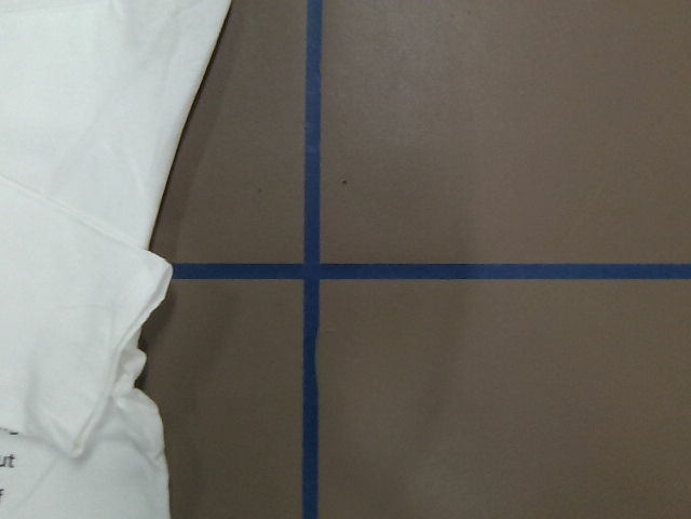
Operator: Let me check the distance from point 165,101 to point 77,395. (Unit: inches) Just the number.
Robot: 7.5
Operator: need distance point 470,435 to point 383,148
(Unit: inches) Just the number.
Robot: 7.4
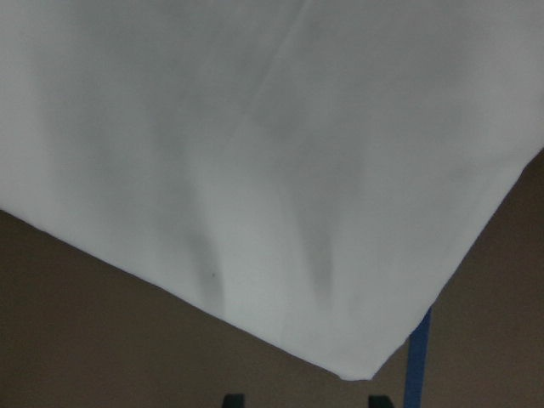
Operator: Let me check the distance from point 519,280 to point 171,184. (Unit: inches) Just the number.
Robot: 7.2
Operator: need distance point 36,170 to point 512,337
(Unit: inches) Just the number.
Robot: 10.4
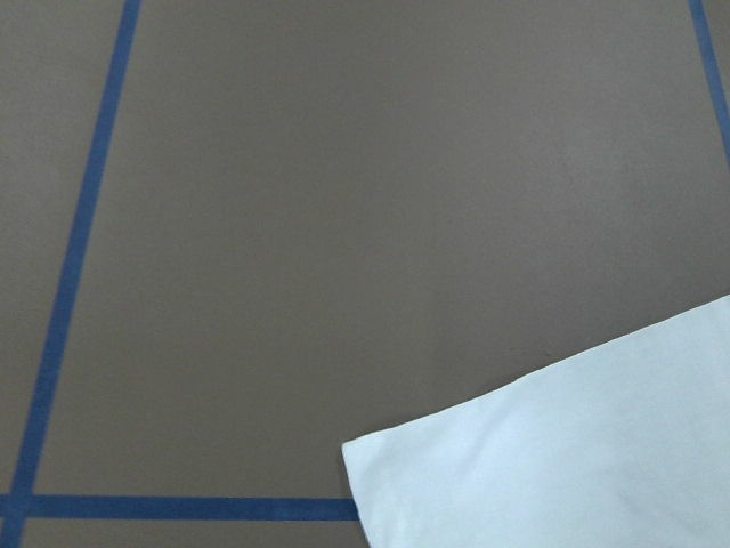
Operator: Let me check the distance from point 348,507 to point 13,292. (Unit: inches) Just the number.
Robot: 7.9
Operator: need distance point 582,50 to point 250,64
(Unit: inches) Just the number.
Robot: 8.9
